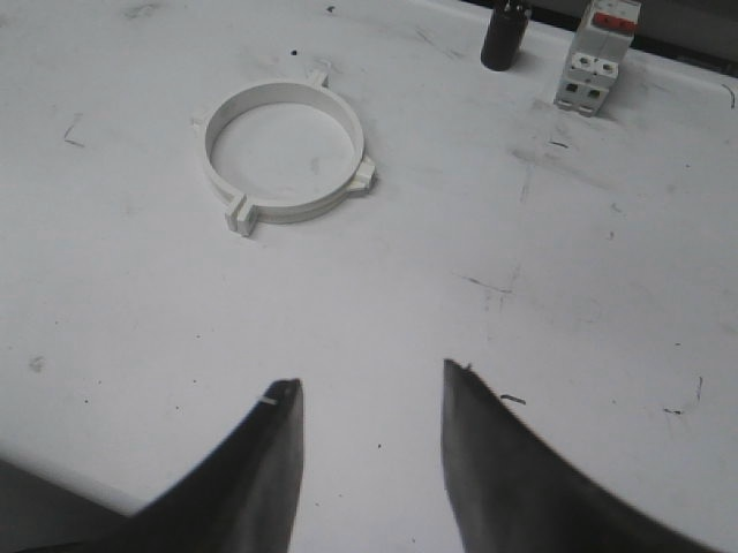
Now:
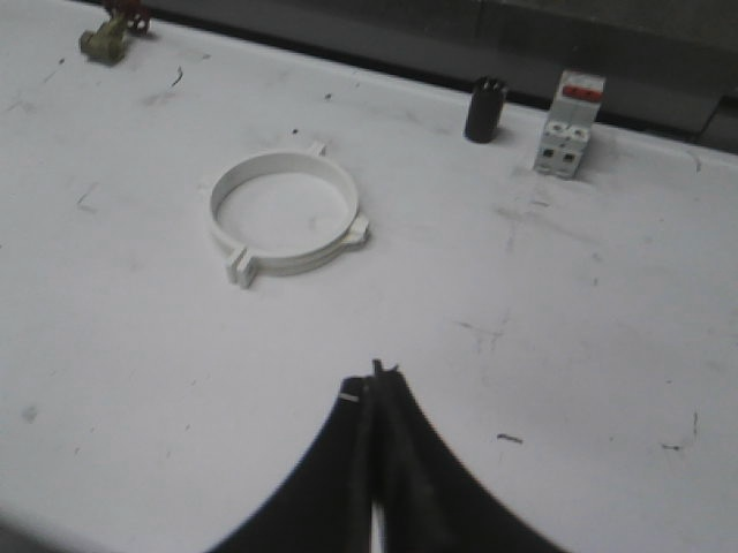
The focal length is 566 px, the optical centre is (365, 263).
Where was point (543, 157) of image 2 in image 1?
[566, 91]
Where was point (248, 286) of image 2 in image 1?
[249, 235]
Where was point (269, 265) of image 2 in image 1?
[270, 213]
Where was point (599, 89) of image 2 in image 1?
[633, 18]
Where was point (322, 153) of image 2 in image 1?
[324, 84]
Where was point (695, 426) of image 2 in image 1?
[699, 391]
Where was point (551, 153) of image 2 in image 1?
[575, 88]
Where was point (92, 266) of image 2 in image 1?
[84, 211]
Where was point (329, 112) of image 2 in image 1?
[332, 29]
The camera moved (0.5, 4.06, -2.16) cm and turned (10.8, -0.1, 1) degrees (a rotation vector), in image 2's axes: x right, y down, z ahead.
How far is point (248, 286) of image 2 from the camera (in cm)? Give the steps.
In image 1: (249, 235)
Lens distortion: small
Without the rotation = (249, 235) rotated by (-10.8, 0.1, -1) degrees = (249, 344)
Shift in y = 344 − 286 = 58 px
Pixels from centre = 344 − 263 = 81 px
Depth = (focal length × move down − pixels from centre × move ahead) ÷ shift = (566 × 4.06 − 81 × (-2.16)) ÷ 58 = (2297.96 − (-174.96)) ÷ 58 = 2472.92 ÷ 58 = 42.6 cm
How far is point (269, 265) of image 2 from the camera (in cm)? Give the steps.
In image 1: (270, 213)
Lens distortion: small
Without the rotation = (270, 213) rotated by (-10.8, 0.1, -1) degrees = (271, 322)
Shift in y = 322 − 265 = 57 px
Pixels from centre = 322 − 263 = 59 px
Depth = (focal length × move down − pixels from centre × move ahead) ÷ shift = (566 × 4.06 − 59 × (-2.16)) ÷ 57 = (2297.96 − (-127.44)) ÷ 57 = 2425.4 ÷ 57 = 42.6 cm
